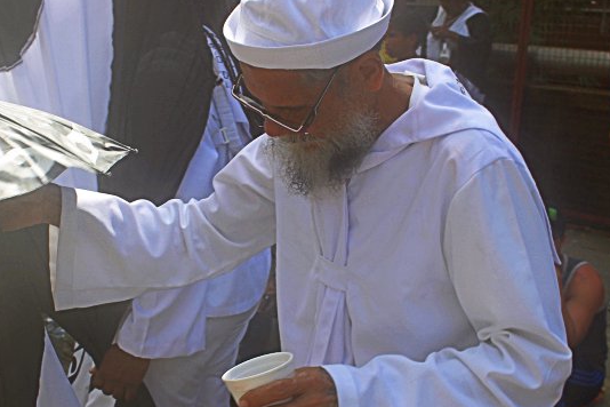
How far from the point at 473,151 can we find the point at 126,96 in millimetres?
1371

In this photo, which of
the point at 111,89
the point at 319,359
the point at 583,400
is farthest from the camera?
the point at 583,400

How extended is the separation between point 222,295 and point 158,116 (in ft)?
1.98

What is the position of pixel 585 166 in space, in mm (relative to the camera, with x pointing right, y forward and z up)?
(2003, 7954, 265)

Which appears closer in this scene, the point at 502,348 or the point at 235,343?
the point at 502,348

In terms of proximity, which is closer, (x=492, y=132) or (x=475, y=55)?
(x=492, y=132)

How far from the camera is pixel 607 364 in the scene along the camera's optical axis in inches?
213

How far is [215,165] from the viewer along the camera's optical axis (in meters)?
3.44

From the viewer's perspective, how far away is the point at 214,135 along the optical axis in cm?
348

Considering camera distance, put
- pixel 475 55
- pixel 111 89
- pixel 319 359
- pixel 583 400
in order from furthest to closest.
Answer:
pixel 475 55 > pixel 583 400 > pixel 111 89 > pixel 319 359

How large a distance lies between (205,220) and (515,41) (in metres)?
6.38

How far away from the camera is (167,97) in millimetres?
3193

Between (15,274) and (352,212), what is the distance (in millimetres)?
826

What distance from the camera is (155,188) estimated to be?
3.16m

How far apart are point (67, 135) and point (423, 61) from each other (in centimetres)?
79

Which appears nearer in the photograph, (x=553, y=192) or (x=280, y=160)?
(x=280, y=160)

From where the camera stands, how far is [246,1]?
2130 millimetres

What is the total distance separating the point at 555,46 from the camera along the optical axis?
8.04 m

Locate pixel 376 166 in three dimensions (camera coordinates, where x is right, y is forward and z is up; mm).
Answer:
(143, 2201, 74)

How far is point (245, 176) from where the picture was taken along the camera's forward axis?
2.52m

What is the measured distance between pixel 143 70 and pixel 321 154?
1.17 m

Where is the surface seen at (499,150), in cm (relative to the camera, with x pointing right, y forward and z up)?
(37, 209, 10)

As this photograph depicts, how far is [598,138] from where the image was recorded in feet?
25.8
